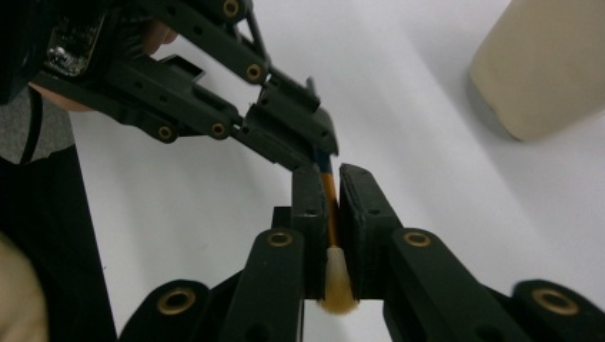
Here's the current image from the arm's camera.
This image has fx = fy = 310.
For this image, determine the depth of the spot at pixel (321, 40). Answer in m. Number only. 0.260
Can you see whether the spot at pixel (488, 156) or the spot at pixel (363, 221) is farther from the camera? spot at pixel (488, 156)
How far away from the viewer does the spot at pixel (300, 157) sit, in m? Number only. 0.138
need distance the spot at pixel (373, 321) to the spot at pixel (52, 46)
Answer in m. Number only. 0.212
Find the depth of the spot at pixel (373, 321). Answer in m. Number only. 0.197
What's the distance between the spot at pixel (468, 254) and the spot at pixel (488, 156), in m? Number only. 0.073
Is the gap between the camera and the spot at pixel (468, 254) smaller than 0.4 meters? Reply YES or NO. YES.
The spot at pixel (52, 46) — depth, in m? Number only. 0.107
